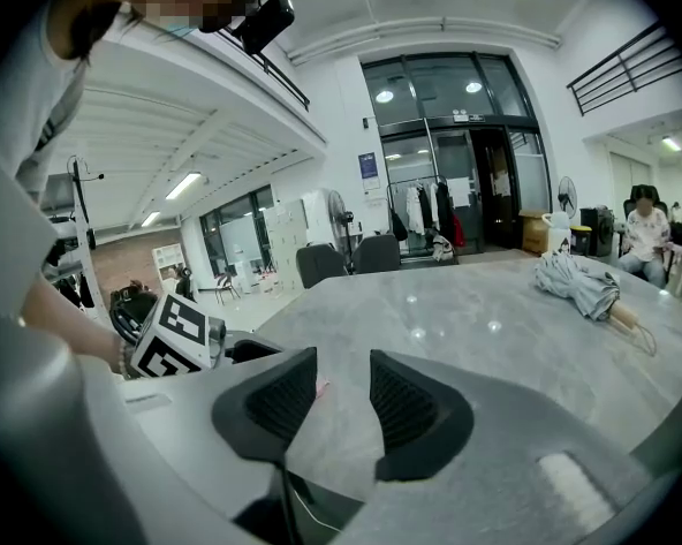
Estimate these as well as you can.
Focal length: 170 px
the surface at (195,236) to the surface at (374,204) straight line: 5.1 m
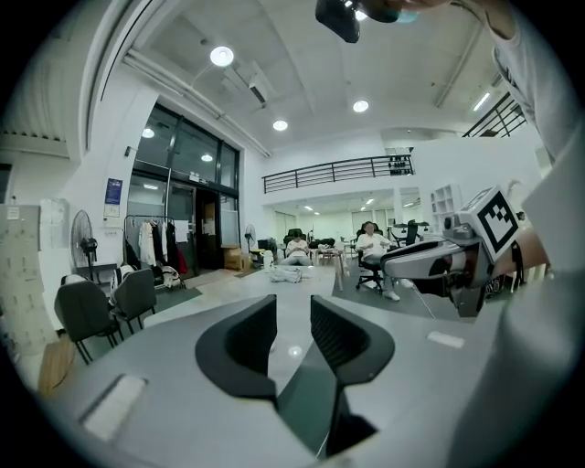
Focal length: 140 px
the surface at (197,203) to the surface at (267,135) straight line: 4.0 m
